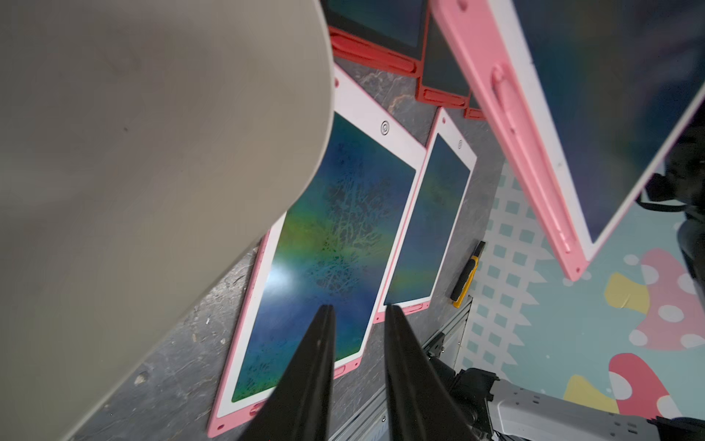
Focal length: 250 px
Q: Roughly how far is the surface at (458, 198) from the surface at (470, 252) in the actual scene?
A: 20.6cm
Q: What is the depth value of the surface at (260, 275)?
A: 18.7cm
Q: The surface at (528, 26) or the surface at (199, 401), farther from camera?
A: The surface at (199, 401)
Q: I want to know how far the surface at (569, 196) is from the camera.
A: 12.7cm
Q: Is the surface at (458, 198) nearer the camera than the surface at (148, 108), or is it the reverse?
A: The surface at (148, 108)
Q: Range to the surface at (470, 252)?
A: 59.8cm
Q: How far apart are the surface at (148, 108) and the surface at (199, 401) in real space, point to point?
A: 18.0cm
